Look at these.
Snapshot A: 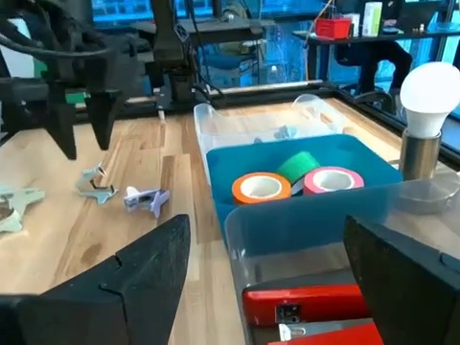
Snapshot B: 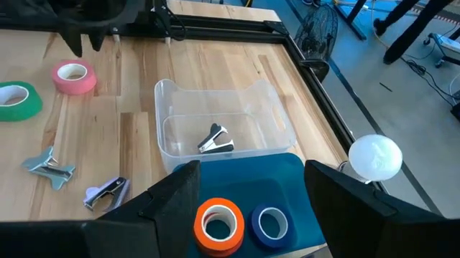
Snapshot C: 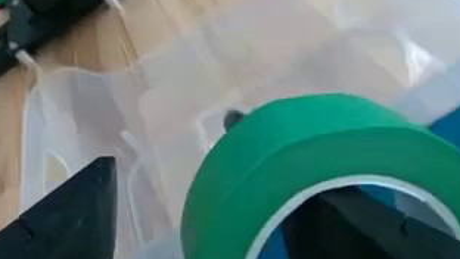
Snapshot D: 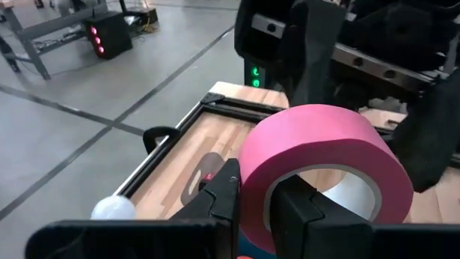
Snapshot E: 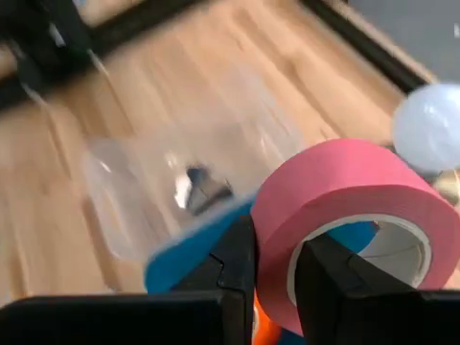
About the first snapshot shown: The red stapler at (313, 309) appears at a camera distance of 8 inches.
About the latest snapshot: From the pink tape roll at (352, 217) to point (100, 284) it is 13 inches.
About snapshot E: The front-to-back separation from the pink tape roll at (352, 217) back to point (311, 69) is 13 inches.
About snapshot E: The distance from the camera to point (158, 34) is 20 inches.
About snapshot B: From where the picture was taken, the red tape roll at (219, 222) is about 12 inches away.
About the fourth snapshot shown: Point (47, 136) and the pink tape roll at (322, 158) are 102 inches apart.
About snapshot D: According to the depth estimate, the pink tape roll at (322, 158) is 3 inches from the camera.
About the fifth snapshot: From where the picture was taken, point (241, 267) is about 3 inches away.
